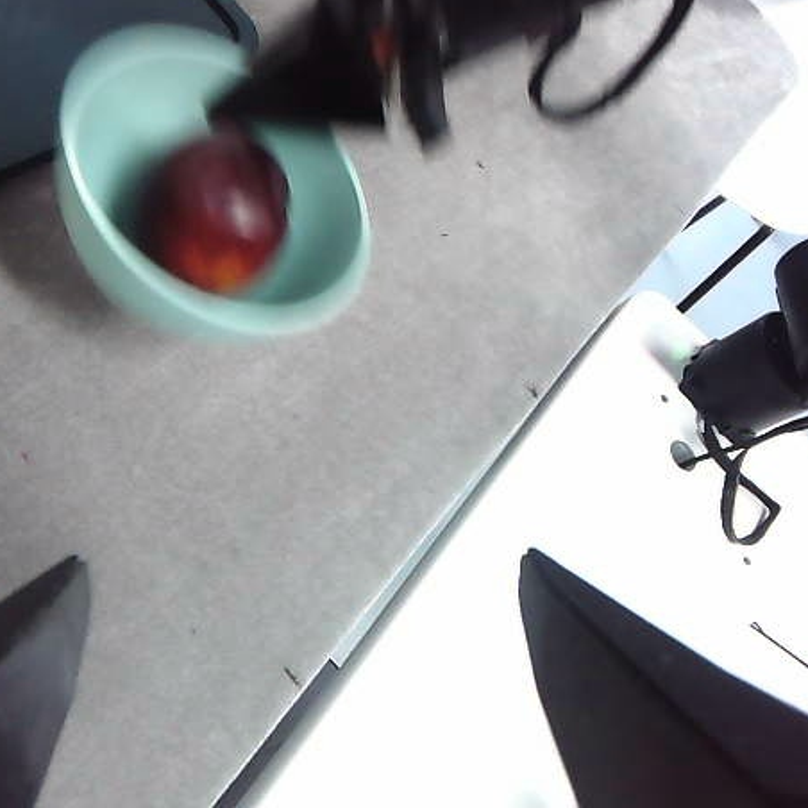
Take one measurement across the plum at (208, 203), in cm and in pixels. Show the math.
Real size: about 5.9 cm
Opposite edges: (163, 164), (273, 260)
Size in the image = sqrt((273 - 163)^2 + (260 - 164)^2) = 146 px
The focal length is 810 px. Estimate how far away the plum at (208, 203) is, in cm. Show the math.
Distance = focal length * real size / size in the image = 810 * 5.9 / 146 = 32.7 cm
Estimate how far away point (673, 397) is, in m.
0.515
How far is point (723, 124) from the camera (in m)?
0.692
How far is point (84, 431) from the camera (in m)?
0.341
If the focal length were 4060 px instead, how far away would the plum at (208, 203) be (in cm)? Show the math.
Distance = focal length * real size / size in the image = 4060 * 5.9 / 146 = 164.1 cm
